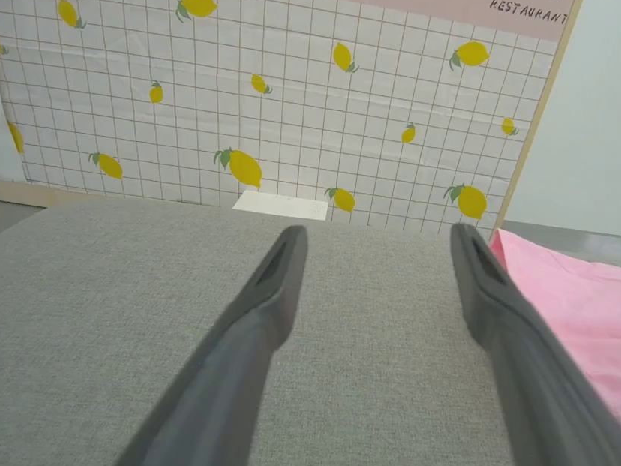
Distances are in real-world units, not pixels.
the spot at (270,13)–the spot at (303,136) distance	271 millimeters
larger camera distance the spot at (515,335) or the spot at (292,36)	the spot at (292,36)
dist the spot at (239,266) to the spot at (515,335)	296 millimeters
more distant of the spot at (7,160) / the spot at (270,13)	the spot at (7,160)
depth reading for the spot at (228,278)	340 millimeters
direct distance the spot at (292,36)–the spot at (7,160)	817 millimeters
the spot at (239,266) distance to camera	354 millimeters
